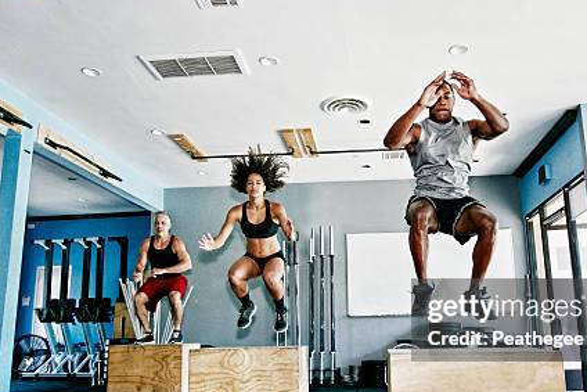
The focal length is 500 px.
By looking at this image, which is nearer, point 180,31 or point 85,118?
point 180,31

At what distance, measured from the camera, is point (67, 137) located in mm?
6553

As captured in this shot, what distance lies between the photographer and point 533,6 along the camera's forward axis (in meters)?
4.06

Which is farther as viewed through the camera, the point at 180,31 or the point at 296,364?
the point at 180,31

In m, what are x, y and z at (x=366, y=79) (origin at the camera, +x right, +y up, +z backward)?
(0.78, 1.24, -5.37)

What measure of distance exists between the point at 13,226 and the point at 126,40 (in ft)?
7.20

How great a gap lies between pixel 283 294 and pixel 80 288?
7.98m

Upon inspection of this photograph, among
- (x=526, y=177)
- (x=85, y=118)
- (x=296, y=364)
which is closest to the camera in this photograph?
(x=296, y=364)

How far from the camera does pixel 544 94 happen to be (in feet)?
18.1

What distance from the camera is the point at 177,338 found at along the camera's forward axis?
5.56 metres

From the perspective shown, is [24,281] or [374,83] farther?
[24,281]

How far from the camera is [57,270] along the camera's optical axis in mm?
10821

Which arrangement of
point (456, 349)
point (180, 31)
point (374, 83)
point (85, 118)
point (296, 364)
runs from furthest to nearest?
point (85, 118) → point (374, 83) → point (180, 31) → point (296, 364) → point (456, 349)

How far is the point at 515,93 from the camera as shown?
551 cm

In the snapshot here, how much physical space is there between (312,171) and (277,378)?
200 inches

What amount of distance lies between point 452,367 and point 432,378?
0.34ft

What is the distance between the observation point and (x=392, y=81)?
5376 millimetres

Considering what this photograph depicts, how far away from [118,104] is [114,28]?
159 centimetres

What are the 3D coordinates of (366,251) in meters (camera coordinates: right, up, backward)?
(1.25, -0.95, -8.44)

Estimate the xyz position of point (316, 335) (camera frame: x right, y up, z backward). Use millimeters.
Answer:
(386, -2339, -8215)

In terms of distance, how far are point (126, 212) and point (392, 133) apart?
8999 mm

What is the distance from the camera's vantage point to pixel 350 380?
7.52 metres

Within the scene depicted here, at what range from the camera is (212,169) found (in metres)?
8.24
